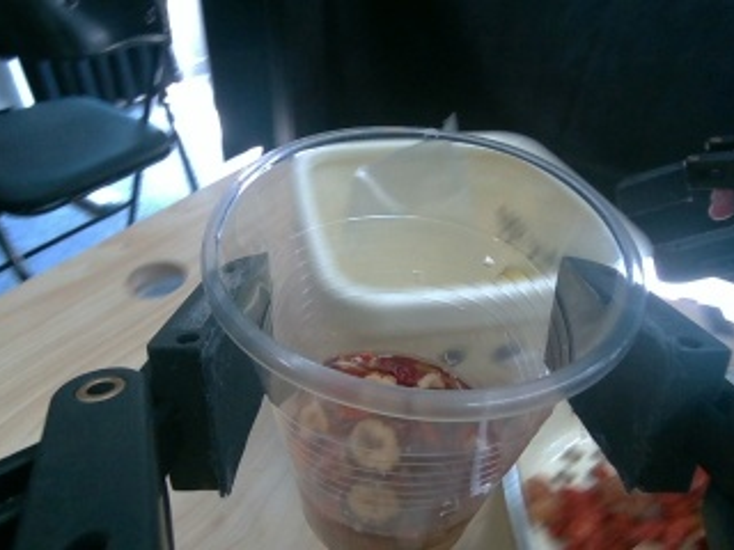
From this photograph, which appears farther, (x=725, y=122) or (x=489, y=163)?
(x=725, y=122)

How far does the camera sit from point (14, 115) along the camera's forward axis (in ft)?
3.449

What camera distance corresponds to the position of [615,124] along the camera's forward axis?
1.120m

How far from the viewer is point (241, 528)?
27.0 centimetres

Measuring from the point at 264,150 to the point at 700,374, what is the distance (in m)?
1.531

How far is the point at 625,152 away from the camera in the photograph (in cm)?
113.7

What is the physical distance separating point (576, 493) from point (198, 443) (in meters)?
0.154

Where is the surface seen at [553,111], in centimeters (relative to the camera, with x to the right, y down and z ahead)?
(44.5, -39.0, 118.1)

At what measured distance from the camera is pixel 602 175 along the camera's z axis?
1.196 meters

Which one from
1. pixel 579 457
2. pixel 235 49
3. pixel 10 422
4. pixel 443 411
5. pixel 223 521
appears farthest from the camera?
pixel 235 49

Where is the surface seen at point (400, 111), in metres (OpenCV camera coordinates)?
(0.095, -0.468, 1.422)

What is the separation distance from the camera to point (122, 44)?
85.5 cm

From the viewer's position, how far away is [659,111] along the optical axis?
3.472 feet

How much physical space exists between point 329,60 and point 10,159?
87.6 cm

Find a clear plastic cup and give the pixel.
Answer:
(420, 246)

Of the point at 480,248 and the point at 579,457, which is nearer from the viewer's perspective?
the point at 480,248

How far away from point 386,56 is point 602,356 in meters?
1.421

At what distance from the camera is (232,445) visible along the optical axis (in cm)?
8.3
